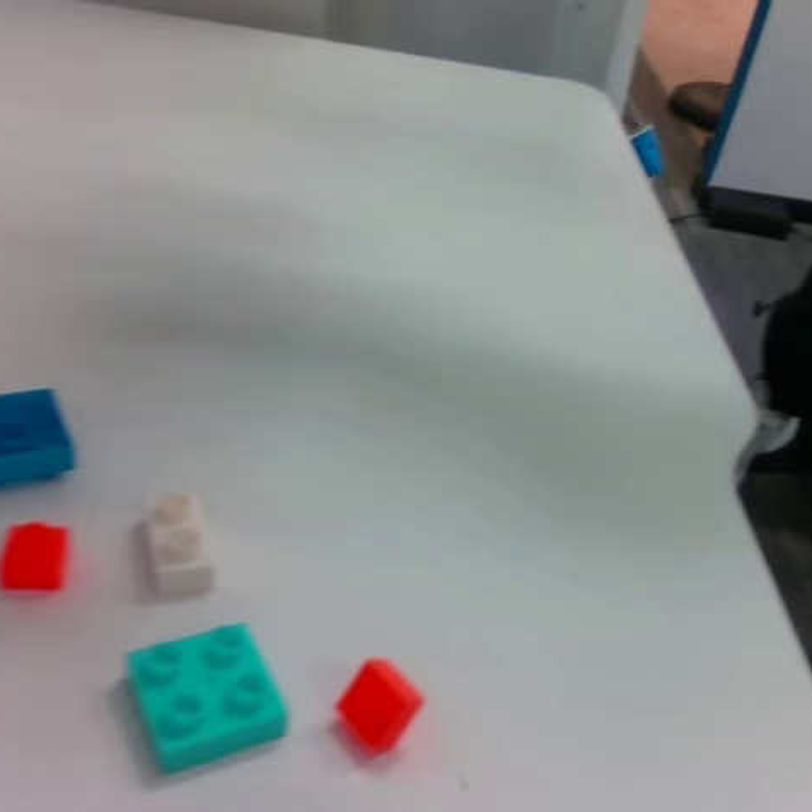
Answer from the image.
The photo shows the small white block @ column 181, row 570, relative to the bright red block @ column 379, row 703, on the left.
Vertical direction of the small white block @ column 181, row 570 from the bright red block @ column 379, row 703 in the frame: up
